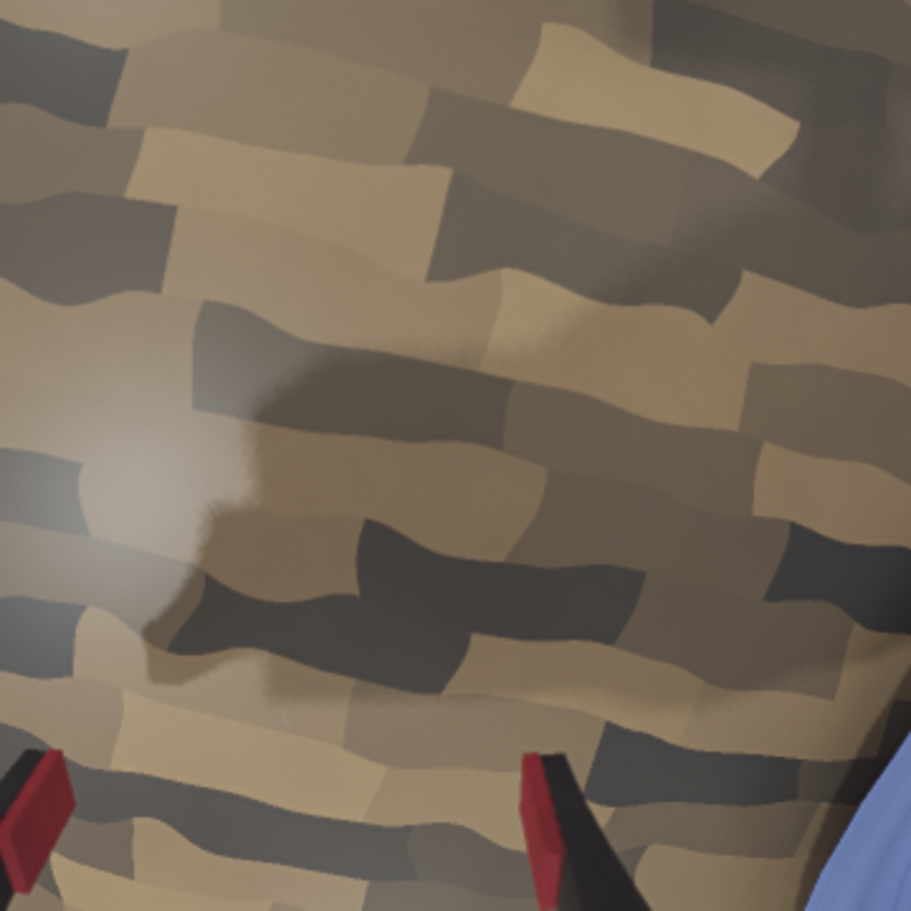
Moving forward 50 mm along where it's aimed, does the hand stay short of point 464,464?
No.
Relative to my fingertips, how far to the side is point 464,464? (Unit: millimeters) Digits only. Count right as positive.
+28
